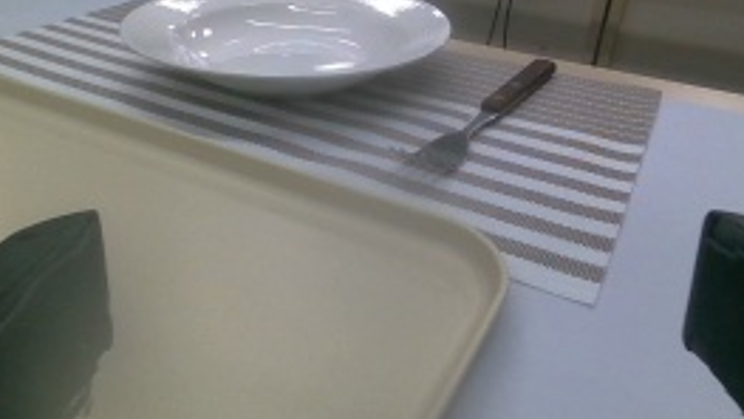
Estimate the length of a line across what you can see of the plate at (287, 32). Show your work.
Physical span ~ 19.7 cm
Opposite edges: (123, 38), (448, 38)
Apparent span = 448 - 123 = 325 px
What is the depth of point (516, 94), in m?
0.37
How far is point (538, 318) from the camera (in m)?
0.22
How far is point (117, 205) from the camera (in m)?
0.27
